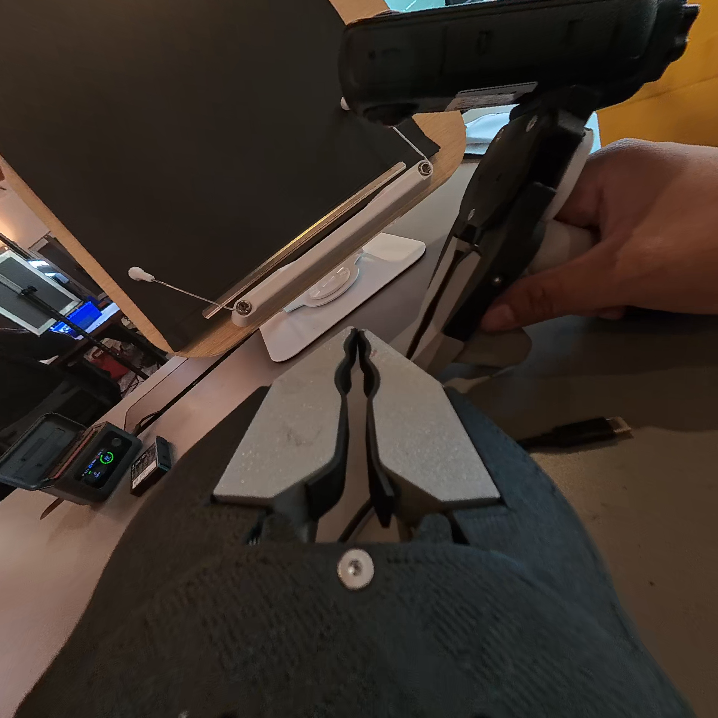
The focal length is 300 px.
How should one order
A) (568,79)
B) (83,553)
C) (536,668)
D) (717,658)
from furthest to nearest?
(83,553) → (568,79) → (717,658) → (536,668)

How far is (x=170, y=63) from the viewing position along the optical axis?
0.806 ft

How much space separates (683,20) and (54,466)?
0.55m

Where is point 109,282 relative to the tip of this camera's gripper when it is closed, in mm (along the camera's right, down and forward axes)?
(-197, -46, 86)

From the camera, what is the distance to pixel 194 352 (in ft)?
0.81

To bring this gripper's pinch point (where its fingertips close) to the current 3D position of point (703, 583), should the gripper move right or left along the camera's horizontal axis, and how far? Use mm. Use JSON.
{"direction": "right", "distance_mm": 116}

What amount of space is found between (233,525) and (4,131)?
0.36m

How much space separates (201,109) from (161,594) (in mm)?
328

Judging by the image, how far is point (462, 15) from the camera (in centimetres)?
10.6

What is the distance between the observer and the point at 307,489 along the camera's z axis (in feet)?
0.22

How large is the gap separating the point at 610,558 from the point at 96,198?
38.2 centimetres

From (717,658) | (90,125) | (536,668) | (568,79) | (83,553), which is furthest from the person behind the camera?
(83,553)

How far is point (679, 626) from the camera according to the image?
0.321ft

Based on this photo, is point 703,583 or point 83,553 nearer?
point 703,583

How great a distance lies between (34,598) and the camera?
0.27 meters

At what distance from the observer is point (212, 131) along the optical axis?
0.25m

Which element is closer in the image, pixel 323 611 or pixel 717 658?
pixel 323 611

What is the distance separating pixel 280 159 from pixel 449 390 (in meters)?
0.26

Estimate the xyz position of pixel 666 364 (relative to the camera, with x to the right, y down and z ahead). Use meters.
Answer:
(0.154, 0.003, 0.151)

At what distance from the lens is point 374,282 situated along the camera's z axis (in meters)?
0.35

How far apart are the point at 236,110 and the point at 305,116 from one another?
0.186 feet

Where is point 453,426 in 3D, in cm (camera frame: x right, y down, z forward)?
(2.6, 1.8, 8.2)

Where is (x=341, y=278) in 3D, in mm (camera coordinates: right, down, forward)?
(-23, -105, 391)

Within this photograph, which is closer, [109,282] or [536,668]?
[536,668]

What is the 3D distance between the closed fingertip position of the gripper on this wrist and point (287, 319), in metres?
0.27

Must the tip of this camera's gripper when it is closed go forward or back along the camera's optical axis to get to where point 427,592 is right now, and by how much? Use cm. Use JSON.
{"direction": "back", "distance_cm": 10.5}

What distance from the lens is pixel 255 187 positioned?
251mm
